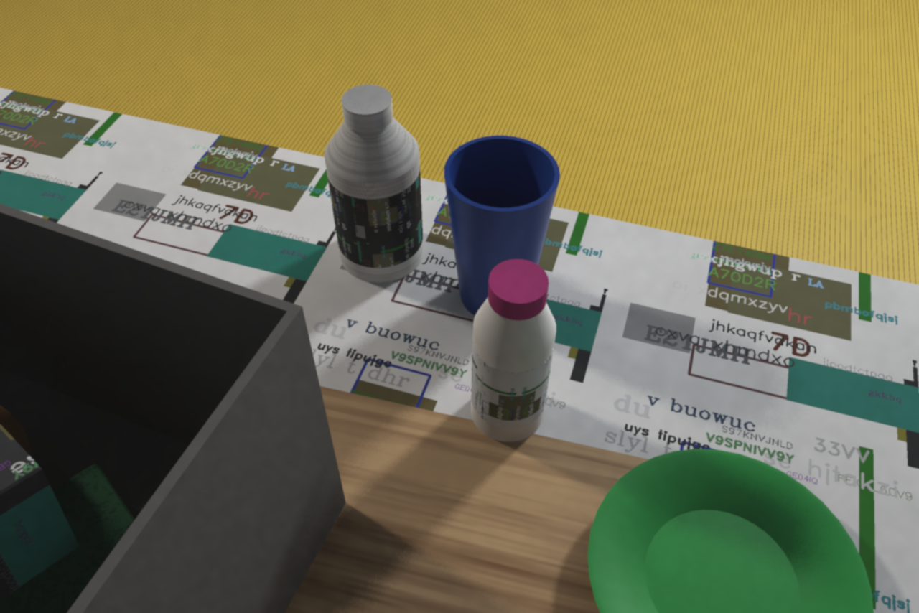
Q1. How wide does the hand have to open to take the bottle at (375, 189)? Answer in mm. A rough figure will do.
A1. 58 millimetres

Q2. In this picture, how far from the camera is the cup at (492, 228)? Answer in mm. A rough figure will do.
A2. 465 millimetres

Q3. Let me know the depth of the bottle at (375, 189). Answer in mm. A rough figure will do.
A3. 498 millimetres

